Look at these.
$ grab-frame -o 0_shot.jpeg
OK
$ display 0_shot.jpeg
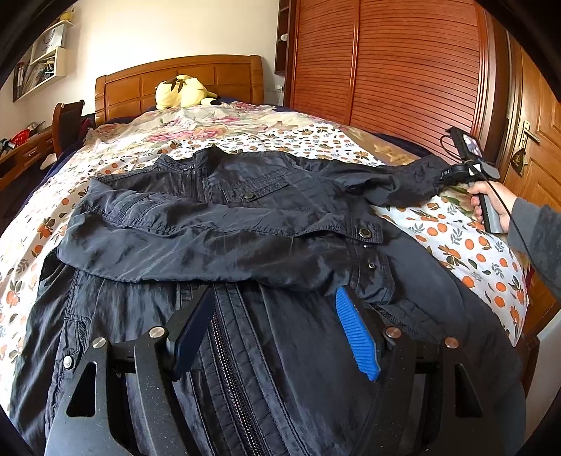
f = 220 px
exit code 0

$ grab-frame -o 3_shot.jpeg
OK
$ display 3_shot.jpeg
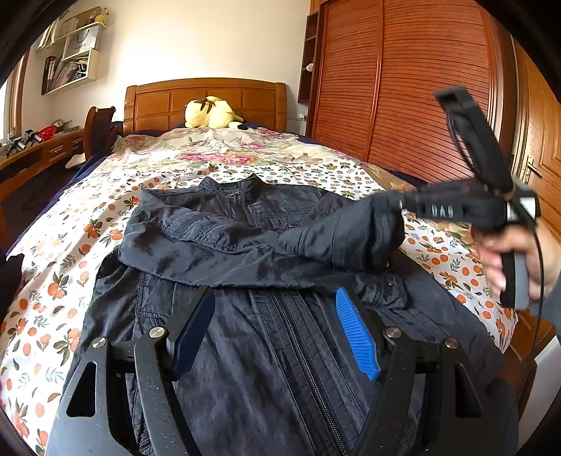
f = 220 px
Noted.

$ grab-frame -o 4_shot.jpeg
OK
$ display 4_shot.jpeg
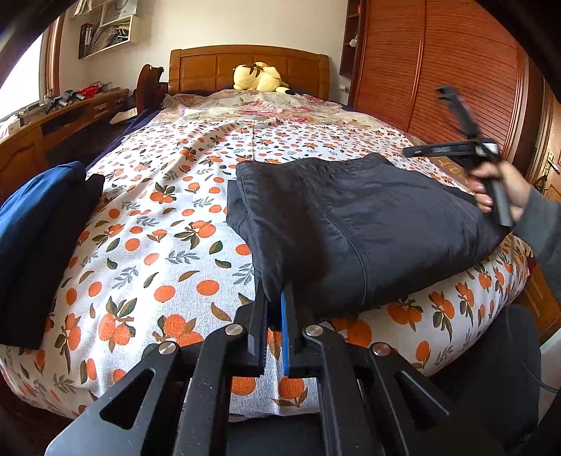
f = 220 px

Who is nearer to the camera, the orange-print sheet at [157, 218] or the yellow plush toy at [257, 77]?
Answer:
The orange-print sheet
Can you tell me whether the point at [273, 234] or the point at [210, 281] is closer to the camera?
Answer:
The point at [273, 234]
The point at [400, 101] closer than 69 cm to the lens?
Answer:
Nope
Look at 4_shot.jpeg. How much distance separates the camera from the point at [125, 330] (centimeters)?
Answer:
~13.5 cm
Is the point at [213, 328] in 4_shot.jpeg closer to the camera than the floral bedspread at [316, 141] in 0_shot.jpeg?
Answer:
Yep
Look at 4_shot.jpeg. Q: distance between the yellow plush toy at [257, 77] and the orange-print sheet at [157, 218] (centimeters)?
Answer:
~154.4 cm
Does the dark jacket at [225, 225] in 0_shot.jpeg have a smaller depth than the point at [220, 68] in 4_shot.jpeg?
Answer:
Yep
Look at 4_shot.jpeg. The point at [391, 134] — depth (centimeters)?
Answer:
~79.3 cm
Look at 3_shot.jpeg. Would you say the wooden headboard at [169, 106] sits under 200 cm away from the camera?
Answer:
Yep
